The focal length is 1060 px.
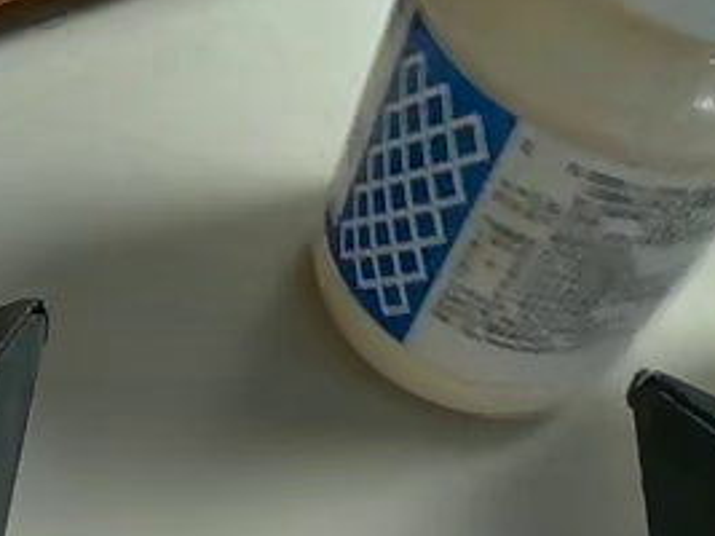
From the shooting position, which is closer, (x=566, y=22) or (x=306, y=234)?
(x=566, y=22)

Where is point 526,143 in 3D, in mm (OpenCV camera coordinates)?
(20, -15, 127)

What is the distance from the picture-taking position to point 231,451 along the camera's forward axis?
14.9 centimetres

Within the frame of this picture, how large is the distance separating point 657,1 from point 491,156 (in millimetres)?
28

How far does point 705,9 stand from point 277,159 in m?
0.093

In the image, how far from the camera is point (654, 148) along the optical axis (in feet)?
0.402

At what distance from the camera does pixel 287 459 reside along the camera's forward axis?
15.1 centimetres

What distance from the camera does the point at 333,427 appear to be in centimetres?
15.6

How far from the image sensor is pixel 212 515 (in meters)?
0.143

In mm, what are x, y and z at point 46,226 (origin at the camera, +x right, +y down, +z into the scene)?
(-50, -7, 168)

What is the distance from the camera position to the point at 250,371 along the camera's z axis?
6.25 inches

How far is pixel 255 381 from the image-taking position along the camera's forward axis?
0.158 metres

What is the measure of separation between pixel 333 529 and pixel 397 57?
0.211 feet

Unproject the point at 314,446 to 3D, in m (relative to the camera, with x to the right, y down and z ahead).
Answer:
(-0.006, 0.026, 0.153)

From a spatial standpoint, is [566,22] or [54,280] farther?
[54,280]

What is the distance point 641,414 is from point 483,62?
0.044 metres

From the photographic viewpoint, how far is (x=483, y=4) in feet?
0.403

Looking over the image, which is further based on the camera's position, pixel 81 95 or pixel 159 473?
pixel 81 95

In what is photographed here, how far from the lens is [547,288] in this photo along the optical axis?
0.459 ft

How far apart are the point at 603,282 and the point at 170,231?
71 millimetres

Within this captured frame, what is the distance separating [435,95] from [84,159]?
7.3 cm
